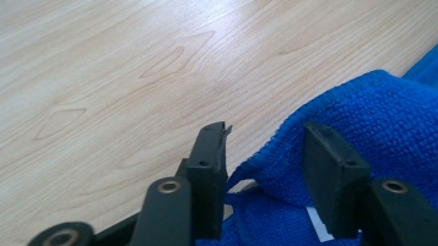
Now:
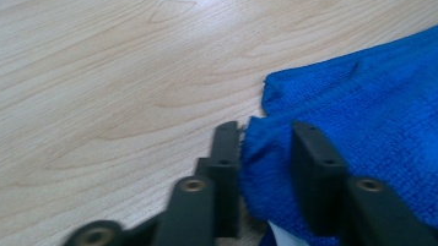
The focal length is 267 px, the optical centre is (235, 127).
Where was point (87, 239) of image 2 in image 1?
on the gripper
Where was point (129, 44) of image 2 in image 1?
[9, 168]
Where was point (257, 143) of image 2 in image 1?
moved
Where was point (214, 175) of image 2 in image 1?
on the gripper
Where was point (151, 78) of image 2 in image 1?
[20, 207]
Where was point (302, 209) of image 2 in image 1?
on the gripper
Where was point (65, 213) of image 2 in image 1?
out of view
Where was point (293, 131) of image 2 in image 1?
on the gripper
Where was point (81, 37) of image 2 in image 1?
out of view
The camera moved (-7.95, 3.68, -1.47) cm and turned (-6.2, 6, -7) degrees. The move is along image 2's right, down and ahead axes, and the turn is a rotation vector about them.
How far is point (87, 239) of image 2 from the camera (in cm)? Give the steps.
Match in image 1: it moves with the camera, so can't triangulate
Estimated depth ≈ 5.6 cm
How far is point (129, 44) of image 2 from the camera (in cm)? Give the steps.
Match in image 1: (9, 168)
Lens distortion: small
Without the rotation = (9, 168) rotated by (6.2, -6, 7) degrees = (-44, 109)
Parallax in x = -44 - 129 = -173 px
Pixels from centre = -44 - 235 = -279 px
Depth = (focal length * move right - pixels from centre * move ahead) / parallax = (267 * (-7.95) - (-279) * (-1.47)) / (-173) = (-2122.65 - 410.13) / (-173) = -2532.78 / (-173) = 14.6 cm
